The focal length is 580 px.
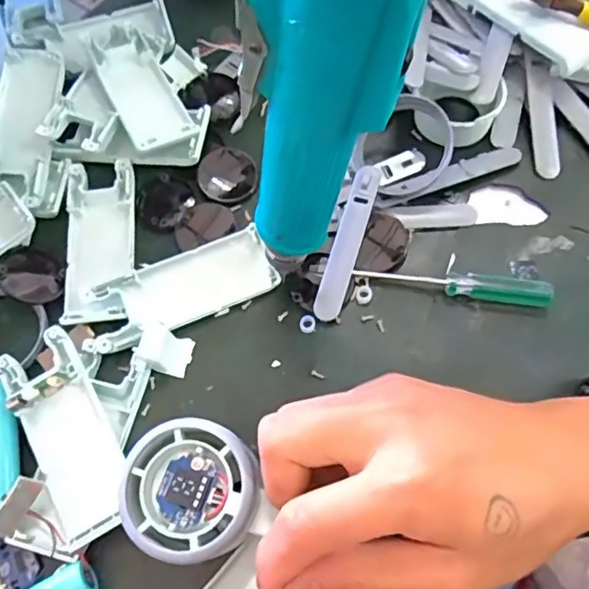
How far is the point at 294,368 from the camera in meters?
0.31

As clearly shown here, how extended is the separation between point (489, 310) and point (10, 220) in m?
0.28

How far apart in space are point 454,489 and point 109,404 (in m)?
0.19

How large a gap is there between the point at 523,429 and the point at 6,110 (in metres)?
0.35

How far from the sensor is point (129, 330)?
314mm

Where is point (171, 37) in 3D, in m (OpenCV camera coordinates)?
(-0.084, -0.175, 0.391)

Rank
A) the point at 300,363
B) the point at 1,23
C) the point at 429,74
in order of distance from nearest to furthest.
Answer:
the point at 300,363 → the point at 429,74 → the point at 1,23

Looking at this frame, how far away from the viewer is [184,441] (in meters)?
0.25

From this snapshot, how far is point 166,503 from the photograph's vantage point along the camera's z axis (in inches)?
9.65

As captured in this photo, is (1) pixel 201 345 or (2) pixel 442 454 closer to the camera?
(2) pixel 442 454

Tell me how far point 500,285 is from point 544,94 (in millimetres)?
133

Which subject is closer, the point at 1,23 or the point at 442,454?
the point at 442,454

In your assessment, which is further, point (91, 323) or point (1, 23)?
point (1, 23)

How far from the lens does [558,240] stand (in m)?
0.33

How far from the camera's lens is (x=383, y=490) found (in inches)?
8.10

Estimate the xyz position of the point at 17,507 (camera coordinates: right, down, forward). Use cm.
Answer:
(-13.4, 10.3, 27.8)

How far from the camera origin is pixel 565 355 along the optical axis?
306mm

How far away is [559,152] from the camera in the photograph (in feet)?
1.14

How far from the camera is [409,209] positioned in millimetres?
338

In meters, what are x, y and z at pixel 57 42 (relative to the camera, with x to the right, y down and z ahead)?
(-0.164, -0.174, 0.397)

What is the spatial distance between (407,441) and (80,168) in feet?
0.86

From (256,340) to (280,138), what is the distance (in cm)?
14.3

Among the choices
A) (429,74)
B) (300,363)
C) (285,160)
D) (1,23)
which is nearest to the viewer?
(285,160)
